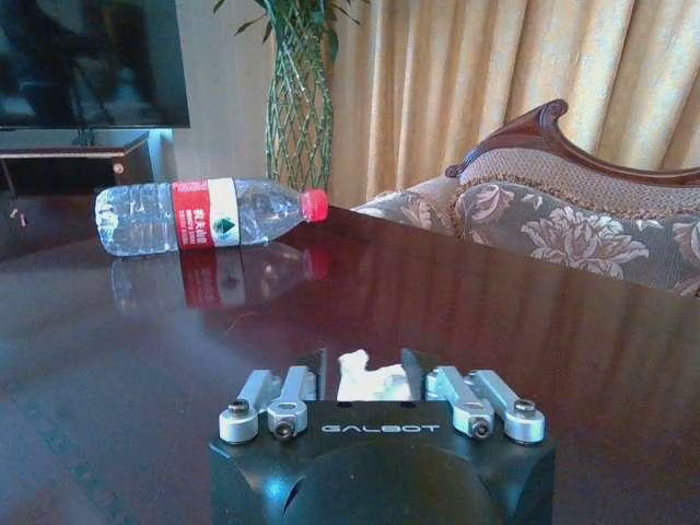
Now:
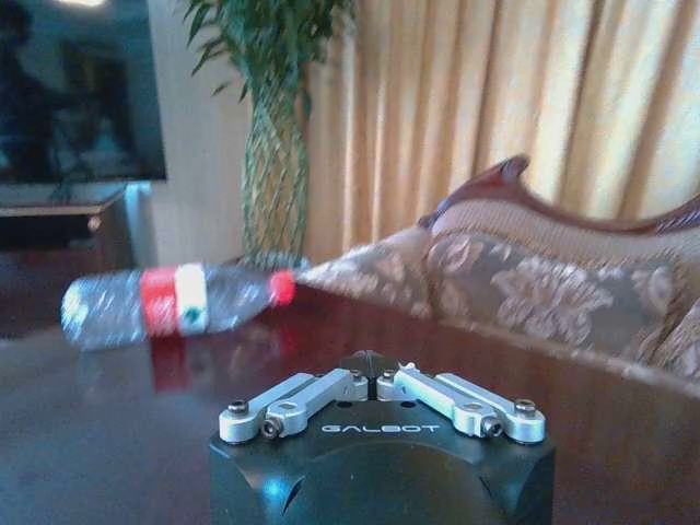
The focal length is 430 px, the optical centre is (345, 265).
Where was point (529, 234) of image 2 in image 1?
[563, 183]
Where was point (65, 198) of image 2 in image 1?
[89, 143]
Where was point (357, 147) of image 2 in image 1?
[383, 93]
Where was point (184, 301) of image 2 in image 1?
[216, 211]
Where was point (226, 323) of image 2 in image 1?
[260, 236]
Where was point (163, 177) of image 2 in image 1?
[186, 124]
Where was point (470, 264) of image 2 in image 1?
[500, 212]
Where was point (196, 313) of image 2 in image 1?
[228, 224]
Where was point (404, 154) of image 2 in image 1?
[432, 102]
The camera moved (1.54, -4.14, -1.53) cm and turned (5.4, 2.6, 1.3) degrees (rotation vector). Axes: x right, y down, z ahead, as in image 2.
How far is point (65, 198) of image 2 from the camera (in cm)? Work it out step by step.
Match in image 1: (89, 143)
Lens distortion: small
Without the rotation = (89, 143) rotated by (-5.4, -2.6, -1.3) degrees = (65, 189)
Parallax in y = 189 − 198 = -9 px, too small to triangulate
Depth by eye ≈ 197.8 cm
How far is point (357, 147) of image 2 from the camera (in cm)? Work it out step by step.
Match in image 1: (383, 93)
Lens distortion: small
Without the rotation = (383, 93) rotated by (-5.4, -2.6, -1.3) degrees = (359, 138)
Parallax in y = 138 − 147 = -9 px, too small to triangulate
Depth by eye ≈ 238.4 cm
